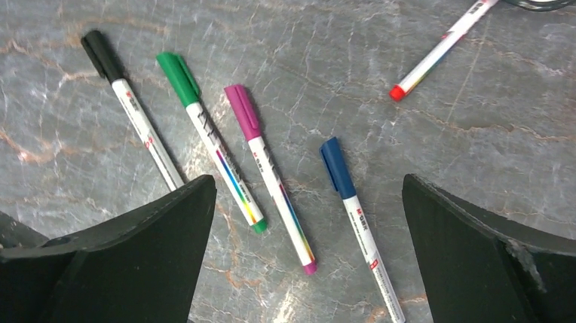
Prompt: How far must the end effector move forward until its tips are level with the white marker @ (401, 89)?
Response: 84 millimetres

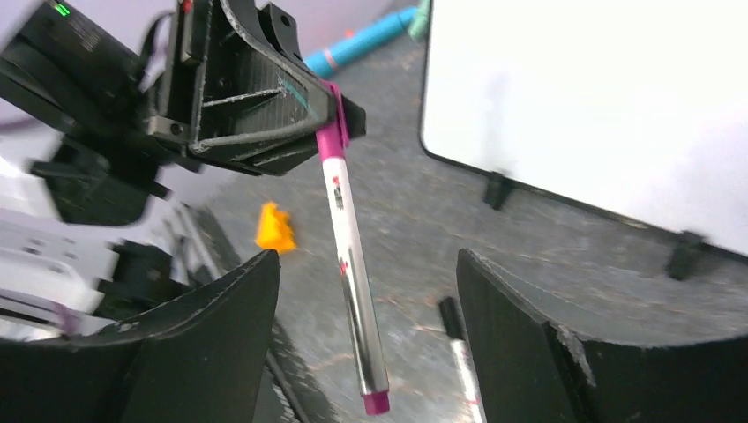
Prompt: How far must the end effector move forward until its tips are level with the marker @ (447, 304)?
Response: 71 millimetres

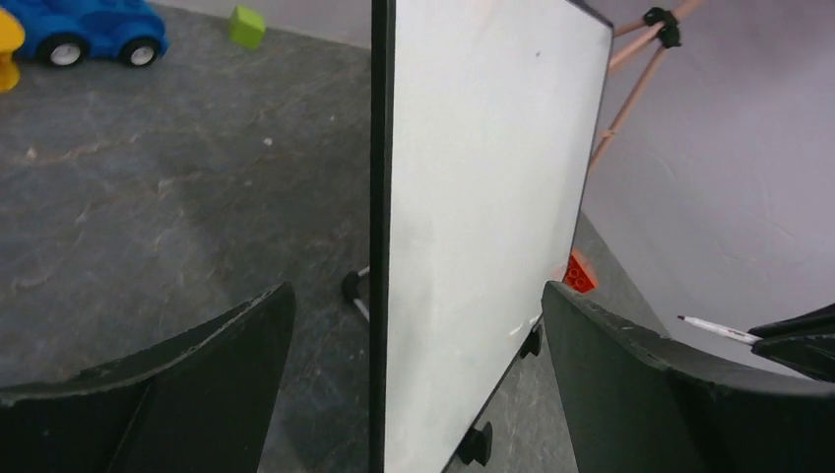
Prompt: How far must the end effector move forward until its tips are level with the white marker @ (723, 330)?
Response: 98 millimetres

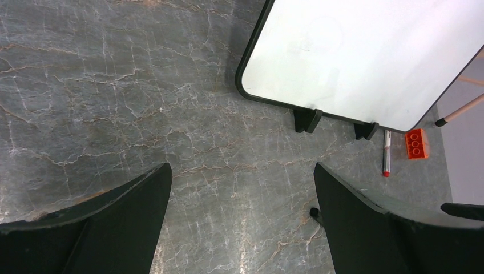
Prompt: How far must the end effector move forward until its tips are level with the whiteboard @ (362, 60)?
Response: 178 millimetres

